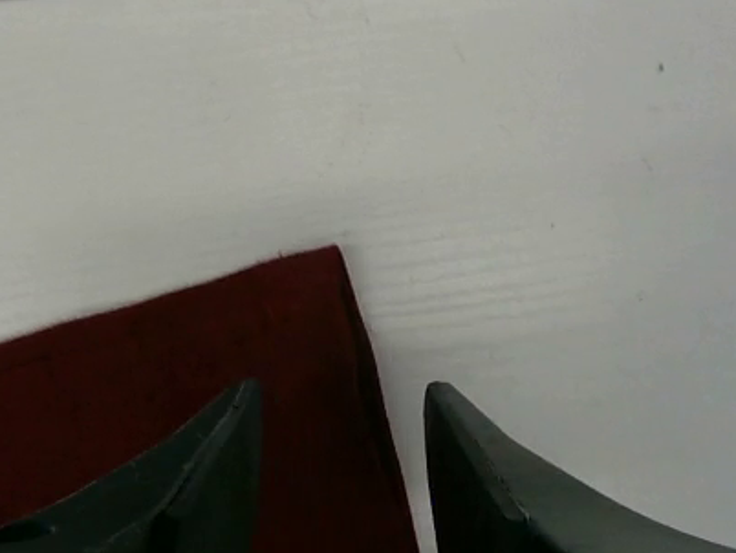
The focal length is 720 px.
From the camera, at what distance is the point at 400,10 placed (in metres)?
0.19

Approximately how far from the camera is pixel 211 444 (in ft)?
0.34

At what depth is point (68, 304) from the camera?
180mm

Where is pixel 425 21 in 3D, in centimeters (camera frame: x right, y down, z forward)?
(1.5, -6.7, 19.2)

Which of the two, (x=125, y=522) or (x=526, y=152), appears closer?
(x=125, y=522)

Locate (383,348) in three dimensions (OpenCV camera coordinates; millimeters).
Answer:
(4, 19, 187)

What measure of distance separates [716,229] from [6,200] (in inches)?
7.33

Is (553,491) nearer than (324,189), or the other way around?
(553,491)

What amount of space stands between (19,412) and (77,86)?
0.08 m

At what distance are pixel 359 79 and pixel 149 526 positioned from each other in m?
0.14

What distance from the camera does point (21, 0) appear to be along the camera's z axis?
184mm

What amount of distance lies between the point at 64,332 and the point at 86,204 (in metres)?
0.03

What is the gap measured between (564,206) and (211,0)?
0.349 ft

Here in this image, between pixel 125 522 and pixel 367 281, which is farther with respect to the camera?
pixel 367 281

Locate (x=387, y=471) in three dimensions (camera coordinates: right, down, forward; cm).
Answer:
(0.5, 5.0, 18.4)

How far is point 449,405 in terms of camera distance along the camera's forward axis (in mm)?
126

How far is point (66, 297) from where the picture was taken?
0.592 feet

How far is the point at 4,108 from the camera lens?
0.597 ft

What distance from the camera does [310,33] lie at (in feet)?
0.62

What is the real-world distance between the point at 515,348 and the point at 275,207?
72 millimetres

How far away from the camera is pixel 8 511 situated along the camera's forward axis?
174 mm
